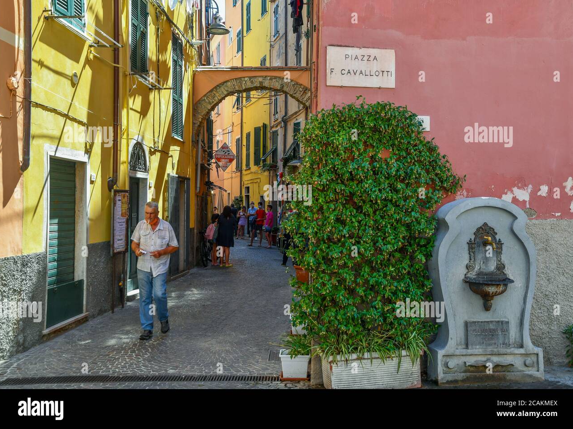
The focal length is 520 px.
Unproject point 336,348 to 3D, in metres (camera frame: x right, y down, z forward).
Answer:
(0.47, 1.27, 4.98)

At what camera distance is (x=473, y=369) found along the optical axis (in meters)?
5.26

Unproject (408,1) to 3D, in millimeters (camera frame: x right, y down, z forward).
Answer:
(1351, -2365, 5817)

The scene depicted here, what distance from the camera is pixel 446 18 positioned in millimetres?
5867

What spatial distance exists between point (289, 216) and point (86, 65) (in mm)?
4481

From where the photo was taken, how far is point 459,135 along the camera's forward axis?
583 centimetres

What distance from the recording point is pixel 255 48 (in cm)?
2777

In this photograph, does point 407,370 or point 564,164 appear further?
point 564,164

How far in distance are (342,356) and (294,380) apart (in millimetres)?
706

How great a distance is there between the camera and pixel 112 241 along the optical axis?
8631 millimetres

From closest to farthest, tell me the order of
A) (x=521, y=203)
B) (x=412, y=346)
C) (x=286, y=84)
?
(x=412, y=346) < (x=521, y=203) < (x=286, y=84)

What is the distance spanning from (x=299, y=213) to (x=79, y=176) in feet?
13.6

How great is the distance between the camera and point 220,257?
15.5 meters

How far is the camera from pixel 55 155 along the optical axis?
270 inches

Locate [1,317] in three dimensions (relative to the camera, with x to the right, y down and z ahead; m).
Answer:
(-3.08, 1.11, 5.66)

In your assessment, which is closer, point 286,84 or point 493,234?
point 493,234

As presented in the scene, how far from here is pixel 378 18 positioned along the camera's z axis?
226 inches

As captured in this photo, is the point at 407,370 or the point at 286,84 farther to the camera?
the point at 286,84

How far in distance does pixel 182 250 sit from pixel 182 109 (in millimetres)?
3627

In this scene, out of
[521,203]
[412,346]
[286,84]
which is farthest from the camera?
[286,84]

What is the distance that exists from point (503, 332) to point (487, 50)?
310cm

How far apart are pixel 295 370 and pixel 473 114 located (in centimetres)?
342

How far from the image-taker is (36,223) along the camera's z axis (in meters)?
6.41
